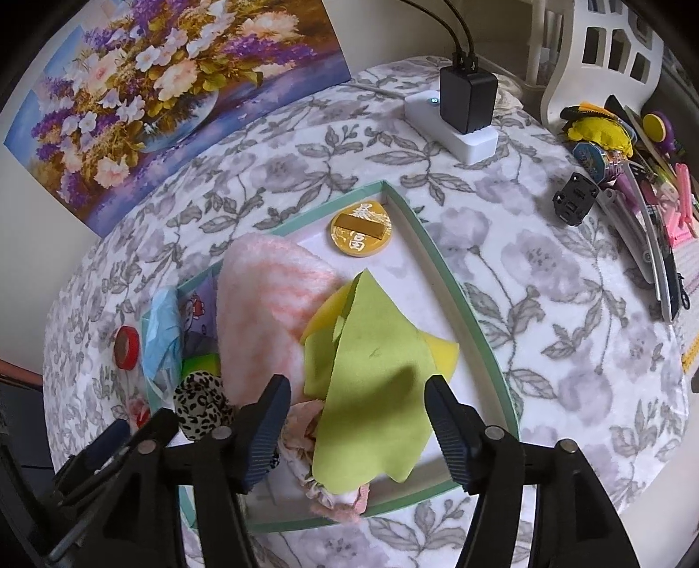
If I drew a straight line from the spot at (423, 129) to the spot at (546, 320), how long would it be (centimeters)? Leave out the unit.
24

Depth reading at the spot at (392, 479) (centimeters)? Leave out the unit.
16

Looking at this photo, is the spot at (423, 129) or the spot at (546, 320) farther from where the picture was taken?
spot at (423, 129)

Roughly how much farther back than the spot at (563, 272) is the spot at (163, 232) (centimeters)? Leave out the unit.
13

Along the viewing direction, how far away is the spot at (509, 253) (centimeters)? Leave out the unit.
20

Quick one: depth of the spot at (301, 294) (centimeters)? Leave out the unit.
20

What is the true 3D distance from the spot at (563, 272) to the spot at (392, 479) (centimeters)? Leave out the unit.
22

